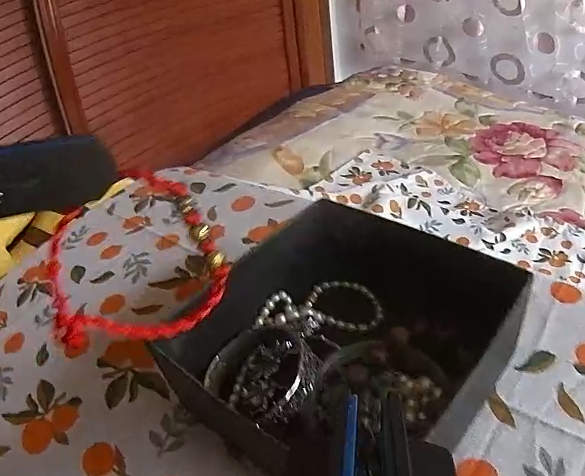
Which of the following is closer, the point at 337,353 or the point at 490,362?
the point at 490,362

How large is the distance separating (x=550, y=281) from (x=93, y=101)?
2.983 ft

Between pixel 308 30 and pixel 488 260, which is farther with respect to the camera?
pixel 308 30

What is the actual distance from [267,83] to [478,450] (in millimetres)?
1235

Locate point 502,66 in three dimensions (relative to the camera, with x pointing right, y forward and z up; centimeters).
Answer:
(89.3, 180.7, 79.1)

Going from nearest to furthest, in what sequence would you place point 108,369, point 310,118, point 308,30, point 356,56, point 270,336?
point 270,336 → point 108,369 → point 310,118 → point 308,30 → point 356,56

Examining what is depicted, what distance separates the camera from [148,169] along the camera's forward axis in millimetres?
1044

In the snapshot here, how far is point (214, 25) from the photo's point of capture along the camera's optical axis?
3.500ft

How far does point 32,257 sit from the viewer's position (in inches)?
15.37

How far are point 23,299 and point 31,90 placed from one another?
63.7cm

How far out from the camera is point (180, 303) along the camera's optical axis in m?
0.300

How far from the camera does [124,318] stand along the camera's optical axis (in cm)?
29.8

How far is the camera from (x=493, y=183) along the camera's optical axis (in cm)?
87.2

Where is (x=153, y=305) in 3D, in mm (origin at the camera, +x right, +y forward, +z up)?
(-96, 304, -43)

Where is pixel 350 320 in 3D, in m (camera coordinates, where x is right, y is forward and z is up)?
(0.033, 0.258, -0.046)

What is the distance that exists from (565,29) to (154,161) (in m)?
1.644

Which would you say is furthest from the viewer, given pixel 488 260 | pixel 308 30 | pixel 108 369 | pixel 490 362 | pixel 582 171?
pixel 308 30

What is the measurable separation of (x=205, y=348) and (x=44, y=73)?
83.1 centimetres

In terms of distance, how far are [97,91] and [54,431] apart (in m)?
0.818

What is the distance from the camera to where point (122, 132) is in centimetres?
96.3

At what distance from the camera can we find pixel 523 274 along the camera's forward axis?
0.609ft

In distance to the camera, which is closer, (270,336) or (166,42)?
(270,336)

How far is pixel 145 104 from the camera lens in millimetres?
986
